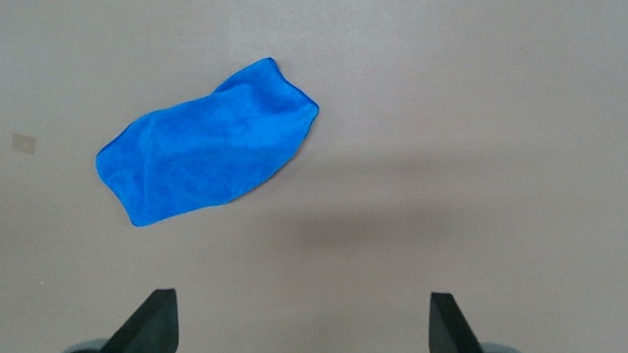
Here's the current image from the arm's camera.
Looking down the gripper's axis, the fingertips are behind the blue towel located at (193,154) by 39.1cm.
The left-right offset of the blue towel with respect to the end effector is 16.8cm left.
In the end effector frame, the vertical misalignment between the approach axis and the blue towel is 0.2cm up.
